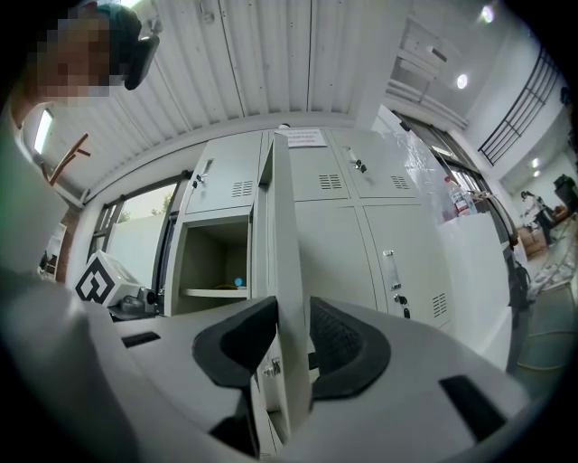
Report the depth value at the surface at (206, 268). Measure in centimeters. The depth of the surface at (206, 268) is 51.3 cm.
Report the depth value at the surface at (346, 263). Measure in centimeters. The depth of the surface at (346, 263) is 31.8 cm.
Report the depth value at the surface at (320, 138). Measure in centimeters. The depth of the surface at (320, 138) is 52.3 cm.
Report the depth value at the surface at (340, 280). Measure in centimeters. The depth of the surface at (340, 280) is 30.2 cm.
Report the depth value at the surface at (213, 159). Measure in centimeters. The depth of the surface at (213, 159) is 50.0 cm.
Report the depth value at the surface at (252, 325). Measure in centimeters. The depth of the surface at (252, 325) is 7.3 cm.
